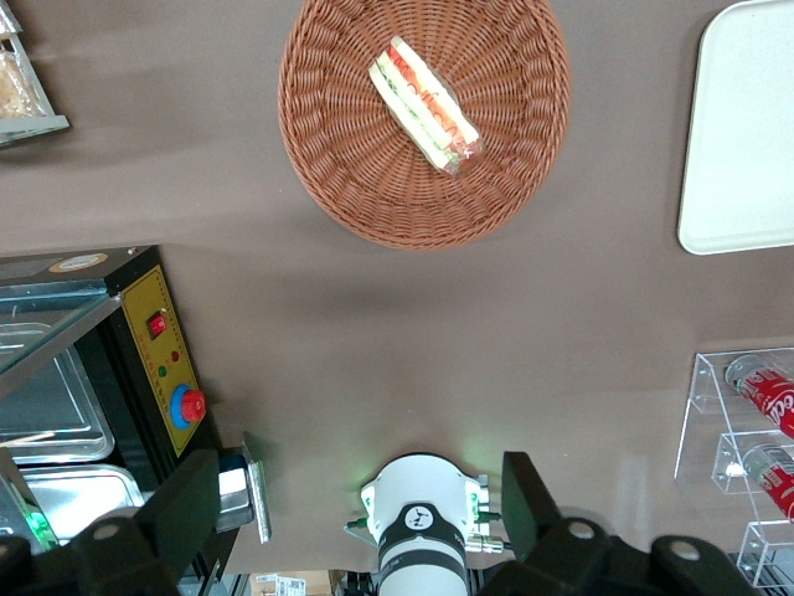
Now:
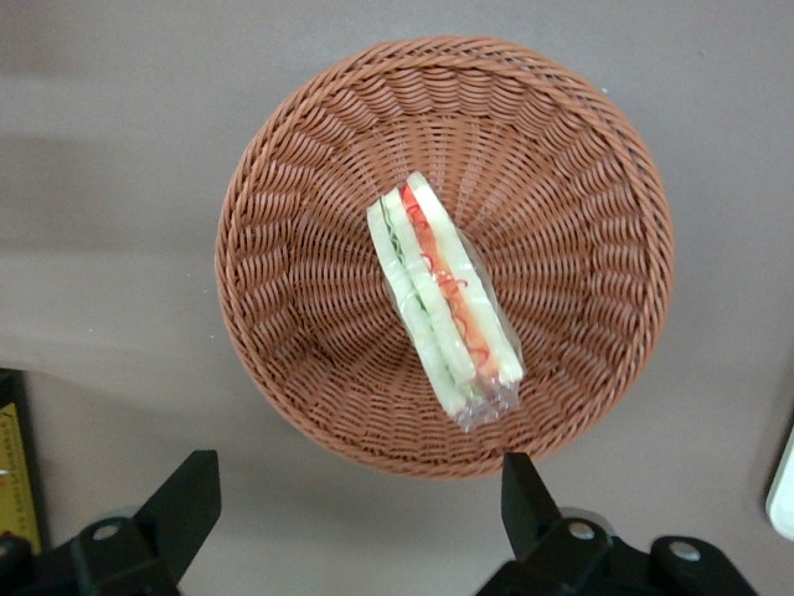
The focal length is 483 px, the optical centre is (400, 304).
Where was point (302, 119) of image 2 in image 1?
[317, 13]
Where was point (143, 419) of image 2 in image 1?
[244, 263]
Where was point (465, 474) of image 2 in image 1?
[466, 239]
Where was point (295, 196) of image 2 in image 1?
[320, 73]
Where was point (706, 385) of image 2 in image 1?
[620, 154]
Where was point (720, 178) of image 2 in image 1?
out of view
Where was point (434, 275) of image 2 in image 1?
[418, 94]
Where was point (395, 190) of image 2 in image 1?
[384, 53]
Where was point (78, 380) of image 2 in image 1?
[196, 243]
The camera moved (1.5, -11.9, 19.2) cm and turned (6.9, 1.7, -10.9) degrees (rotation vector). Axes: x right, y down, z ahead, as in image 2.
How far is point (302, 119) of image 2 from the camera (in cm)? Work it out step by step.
Same point in image 1: (317, 13)
Lens distortion: small
With the camera's turn undone = (317, 13) rotated by (-6.9, -1.7, 10.9) degrees = (356, 75)
Parallax in x = 356 - 302 = 54 px
Pixels from centre = 356 - 400 = -44 px
Depth = (focal length · move right - pixels from centre · move ahead) / parallax = (483 · 1.5 - (-44) · 19.2) / 54 = (724.5 - (-844.8)) / 54 = 1569.3 / 54 = 29.1 cm
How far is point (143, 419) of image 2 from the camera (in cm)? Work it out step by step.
Same point in image 1: (244, 263)
Lens distortion: small
With the camera's turn undone = (244, 263) rotated by (-6.9, -1.7, 10.9) degrees = (234, 291)
Parallax in y = 291 - 419 = -128 px
Pixels from centre = 291 - 304 = -13 px
Depth = (focal length · move down - pixels from centre · move ahead) / parallax = (483 · (-11.9) - (-13) · 19.2) / (-128) = (-5747.7 - (-249.6)) / (-128) = -5498.1 / (-128) = 43.0 cm
